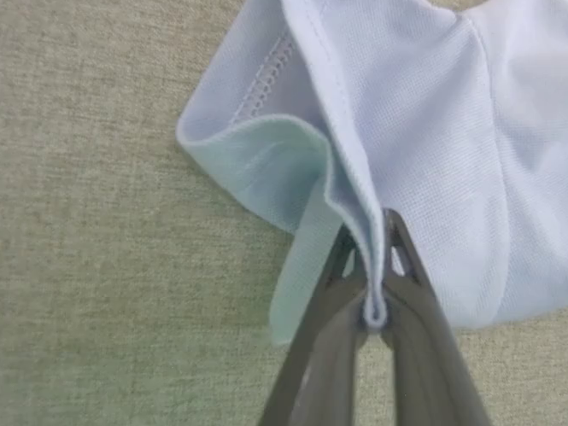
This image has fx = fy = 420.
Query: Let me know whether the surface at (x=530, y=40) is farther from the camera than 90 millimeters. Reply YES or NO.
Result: YES.
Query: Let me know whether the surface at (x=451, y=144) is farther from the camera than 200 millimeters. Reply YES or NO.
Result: NO.
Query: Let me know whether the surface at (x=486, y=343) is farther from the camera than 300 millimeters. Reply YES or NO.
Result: NO.
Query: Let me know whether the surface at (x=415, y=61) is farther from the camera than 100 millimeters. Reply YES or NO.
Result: YES.
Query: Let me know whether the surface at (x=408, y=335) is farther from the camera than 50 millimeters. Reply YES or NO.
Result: YES.
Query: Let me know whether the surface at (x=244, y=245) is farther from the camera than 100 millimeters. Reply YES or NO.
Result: YES.
